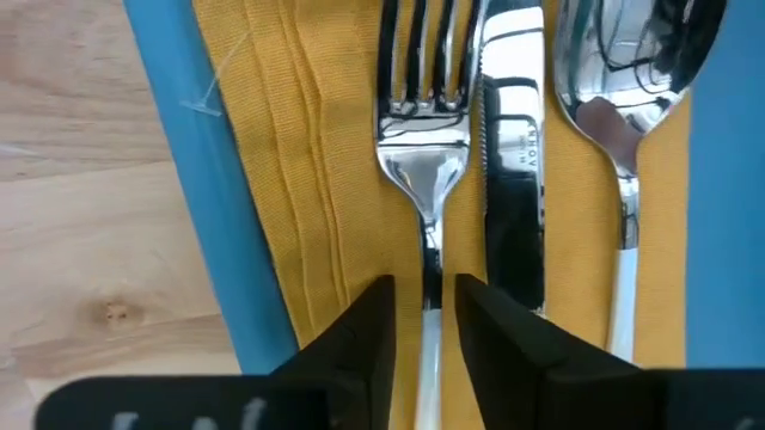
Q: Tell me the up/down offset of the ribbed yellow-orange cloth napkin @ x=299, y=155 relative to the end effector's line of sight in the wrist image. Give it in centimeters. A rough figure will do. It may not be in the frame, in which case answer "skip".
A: Up: 4 centimeters
